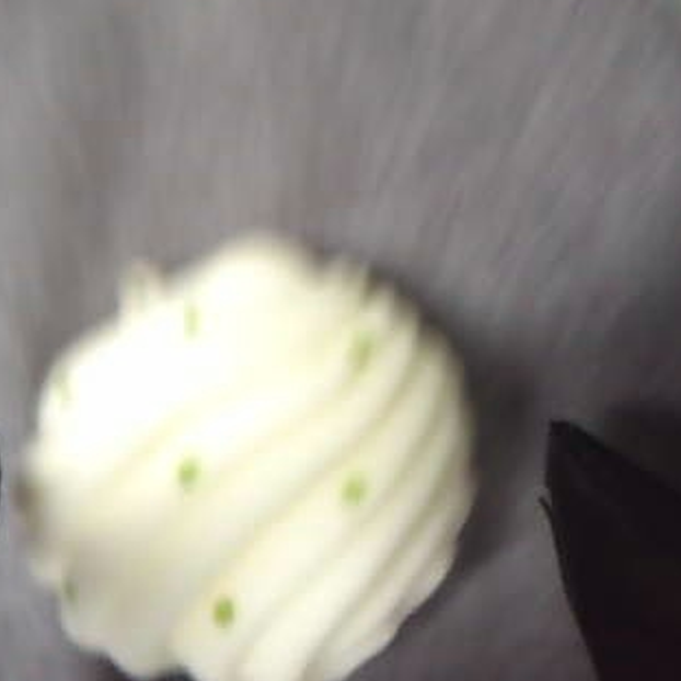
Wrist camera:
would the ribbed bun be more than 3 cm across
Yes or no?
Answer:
Yes.
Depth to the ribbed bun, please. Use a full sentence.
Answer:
The scene depth at the ribbed bun is 11.4 cm.
